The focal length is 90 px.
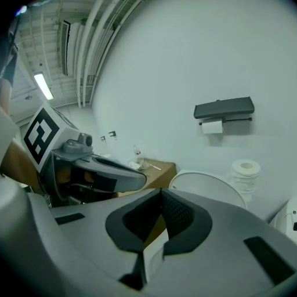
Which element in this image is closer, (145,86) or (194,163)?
(194,163)

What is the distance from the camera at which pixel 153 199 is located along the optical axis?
9.2cm

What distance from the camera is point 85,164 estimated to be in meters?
0.102

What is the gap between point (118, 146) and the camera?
5.720 feet

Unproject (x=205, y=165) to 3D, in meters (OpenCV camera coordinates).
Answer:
(0.390, 0.122, 0.520)

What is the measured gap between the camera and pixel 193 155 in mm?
574

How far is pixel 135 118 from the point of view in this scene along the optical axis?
977 millimetres

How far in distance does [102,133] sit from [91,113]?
140.1 centimetres

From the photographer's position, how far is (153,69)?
22.32 inches

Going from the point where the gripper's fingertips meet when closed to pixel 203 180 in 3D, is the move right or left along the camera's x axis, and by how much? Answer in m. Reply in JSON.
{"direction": "right", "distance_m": 0.183}

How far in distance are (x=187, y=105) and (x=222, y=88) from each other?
9.02 inches

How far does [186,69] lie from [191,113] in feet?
0.945

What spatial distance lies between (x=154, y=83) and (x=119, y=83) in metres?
0.693

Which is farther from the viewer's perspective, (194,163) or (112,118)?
(112,118)

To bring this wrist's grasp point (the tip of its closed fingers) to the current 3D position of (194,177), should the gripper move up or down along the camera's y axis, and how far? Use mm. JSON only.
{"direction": "down", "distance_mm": 58}

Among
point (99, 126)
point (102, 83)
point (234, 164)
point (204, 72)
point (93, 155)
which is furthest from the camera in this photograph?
point (99, 126)

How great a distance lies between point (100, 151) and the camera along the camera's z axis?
2.984 metres

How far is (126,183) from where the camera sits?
0.113 meters

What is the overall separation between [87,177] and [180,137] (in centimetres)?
61.2

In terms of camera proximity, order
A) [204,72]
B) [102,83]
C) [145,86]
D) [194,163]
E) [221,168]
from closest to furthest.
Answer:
[204,72], [221,168], [194,163], [145,86], [102,83]

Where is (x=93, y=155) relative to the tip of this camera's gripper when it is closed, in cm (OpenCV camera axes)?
(-11.3, -3.9, 4.8)

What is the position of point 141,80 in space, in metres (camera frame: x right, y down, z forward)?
(-0.082, -0.638, 0.707)

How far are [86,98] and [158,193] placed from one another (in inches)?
157.95

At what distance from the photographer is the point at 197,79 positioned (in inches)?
14.52

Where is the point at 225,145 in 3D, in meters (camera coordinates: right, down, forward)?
(0.433, -0.017, 0.384)

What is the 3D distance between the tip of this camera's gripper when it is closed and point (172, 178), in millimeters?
675

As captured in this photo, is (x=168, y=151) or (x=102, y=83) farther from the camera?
(x=102, y=83)
